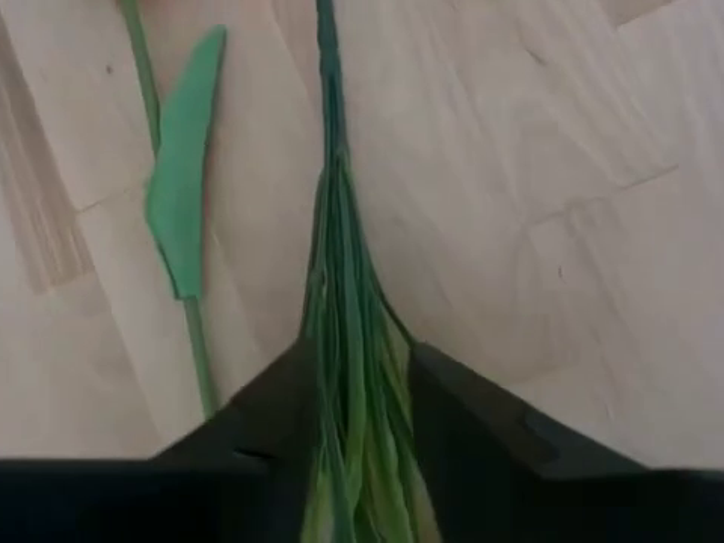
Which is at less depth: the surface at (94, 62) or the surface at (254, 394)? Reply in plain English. Looks like the surface at (254, 394).
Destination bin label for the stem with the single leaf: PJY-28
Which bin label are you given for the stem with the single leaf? The bin label is PJY-28.
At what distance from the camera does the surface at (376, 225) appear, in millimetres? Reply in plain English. Approximately 158 millimetres.
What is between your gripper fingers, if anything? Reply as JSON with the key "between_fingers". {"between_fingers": "bundle of long thin green strands"}
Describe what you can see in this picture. Your dark gripper fingers are around a bundle of long, thin green strands on a pale wood-patterned surface, with a green stem bearing a single leaf lying to the left.
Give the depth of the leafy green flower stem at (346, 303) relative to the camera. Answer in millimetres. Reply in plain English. Roughly 153 millimetres.
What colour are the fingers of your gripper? Your gripper fingers are black.
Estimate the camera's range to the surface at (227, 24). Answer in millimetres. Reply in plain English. 162 millimetres, roughly.
